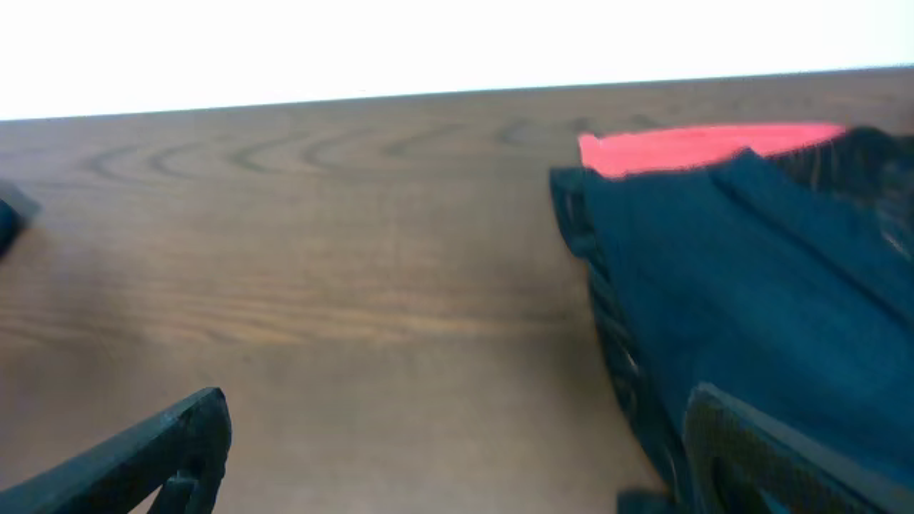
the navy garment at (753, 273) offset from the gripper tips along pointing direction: 30cm
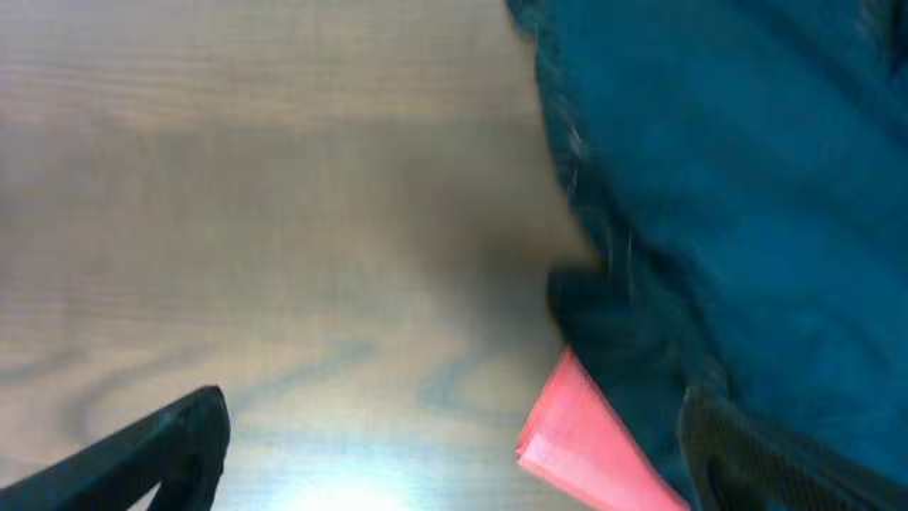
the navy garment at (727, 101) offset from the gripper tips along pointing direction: 29cm
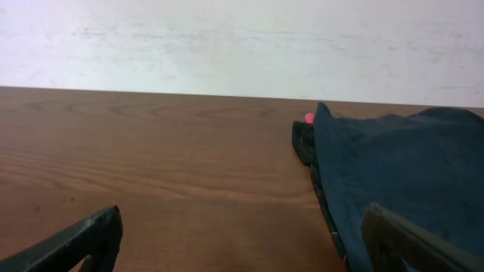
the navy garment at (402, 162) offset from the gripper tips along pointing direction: 24cm
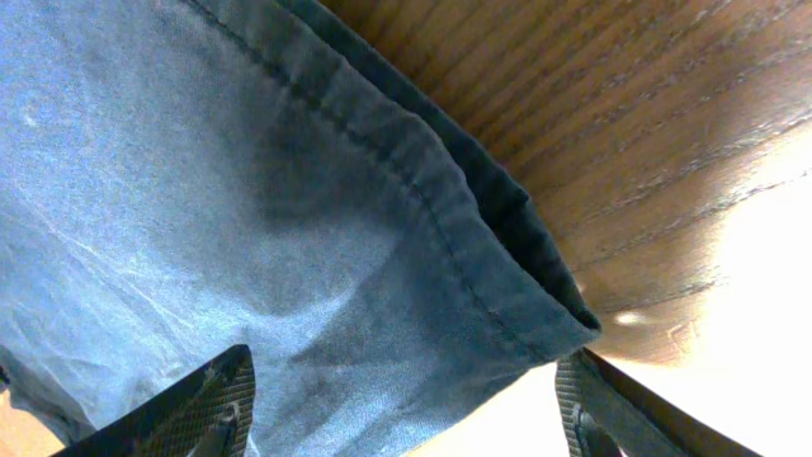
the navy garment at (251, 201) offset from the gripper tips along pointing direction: 3cm
